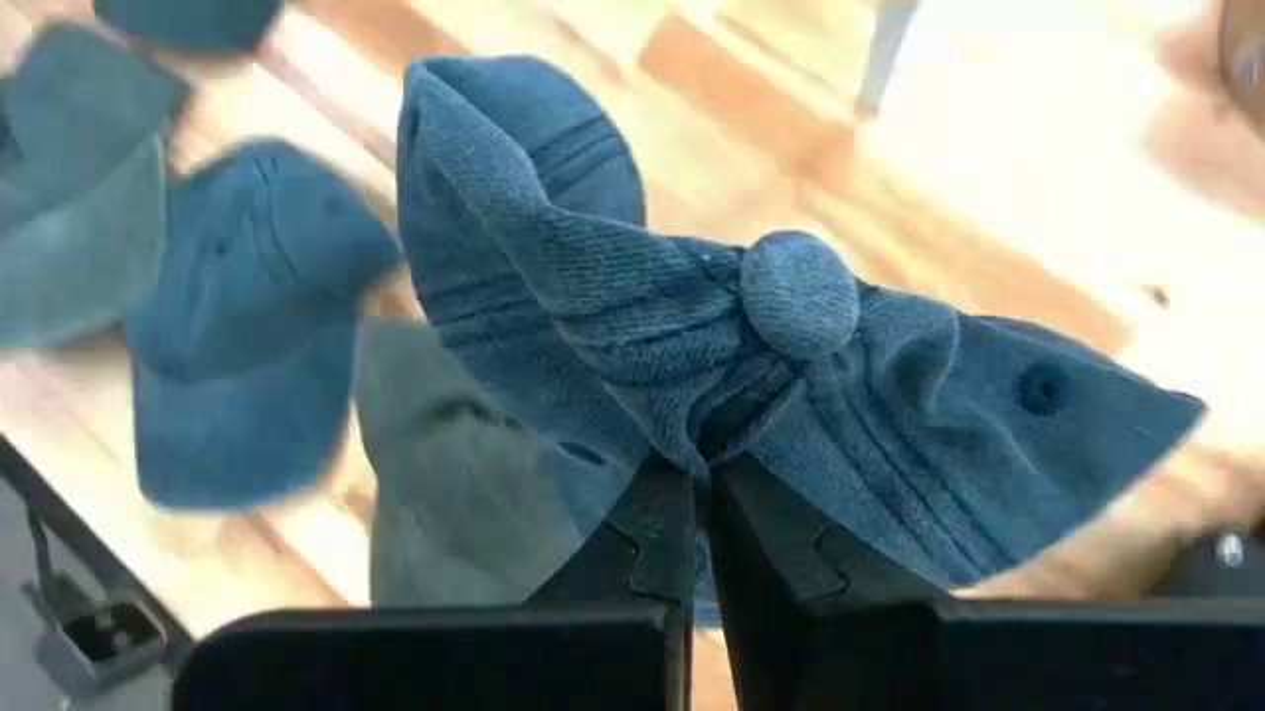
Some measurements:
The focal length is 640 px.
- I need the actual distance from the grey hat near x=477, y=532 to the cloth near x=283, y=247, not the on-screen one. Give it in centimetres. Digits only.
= 17.7
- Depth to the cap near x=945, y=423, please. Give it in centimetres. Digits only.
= 11.2
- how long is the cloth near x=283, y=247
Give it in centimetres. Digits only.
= 21.0
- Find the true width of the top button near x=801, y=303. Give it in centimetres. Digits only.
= 1.9
